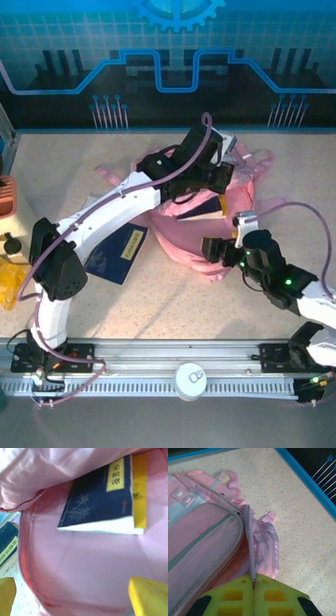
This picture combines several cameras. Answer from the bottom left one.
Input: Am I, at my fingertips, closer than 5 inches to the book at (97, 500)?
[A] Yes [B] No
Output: B
